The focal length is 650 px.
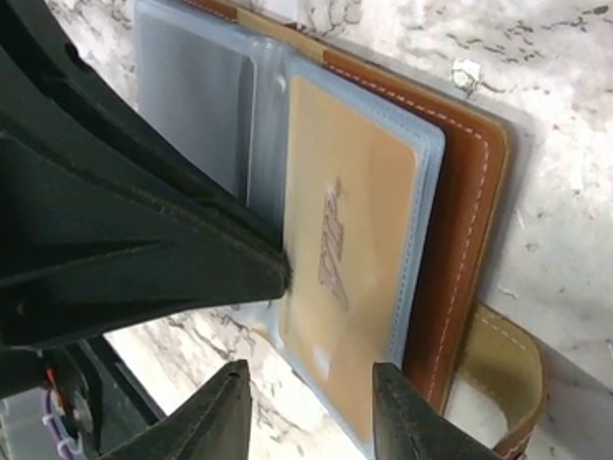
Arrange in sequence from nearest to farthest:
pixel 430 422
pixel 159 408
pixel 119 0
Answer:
pixel 430 422
pixel 119 0
pixel 159 408

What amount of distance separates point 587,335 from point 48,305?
137mm

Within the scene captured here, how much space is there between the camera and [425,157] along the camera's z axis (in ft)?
0.42

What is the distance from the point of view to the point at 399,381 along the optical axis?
0.408 ft

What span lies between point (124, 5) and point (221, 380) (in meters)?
0.18

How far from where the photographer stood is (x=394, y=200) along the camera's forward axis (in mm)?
140

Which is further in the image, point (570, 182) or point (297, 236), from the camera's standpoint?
point (297, 236)

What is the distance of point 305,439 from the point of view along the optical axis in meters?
0.22

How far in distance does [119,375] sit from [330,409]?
0.26m

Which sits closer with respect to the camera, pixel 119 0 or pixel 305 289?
pixel 305 289

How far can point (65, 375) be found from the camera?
0.46 meters

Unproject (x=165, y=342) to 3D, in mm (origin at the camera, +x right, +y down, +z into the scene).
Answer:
(-68, 54, 311)

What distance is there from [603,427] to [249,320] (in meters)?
0.14

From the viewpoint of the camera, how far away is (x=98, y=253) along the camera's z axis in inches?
6.55

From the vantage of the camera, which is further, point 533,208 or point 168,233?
point 168,233

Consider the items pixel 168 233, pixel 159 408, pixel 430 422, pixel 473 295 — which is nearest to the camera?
pixel 430 422

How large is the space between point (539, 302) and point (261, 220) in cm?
8.7

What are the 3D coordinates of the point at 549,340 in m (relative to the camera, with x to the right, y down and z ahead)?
(0.051, 0.023, 0.132)

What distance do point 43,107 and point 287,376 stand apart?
120 millimetres

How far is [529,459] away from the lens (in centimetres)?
14.2

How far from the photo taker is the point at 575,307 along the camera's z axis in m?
0.12

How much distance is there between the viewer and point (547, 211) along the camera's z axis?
126 millimetres

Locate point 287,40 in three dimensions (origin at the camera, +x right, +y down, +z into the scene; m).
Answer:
(-0.005, -0.050, 0.176)
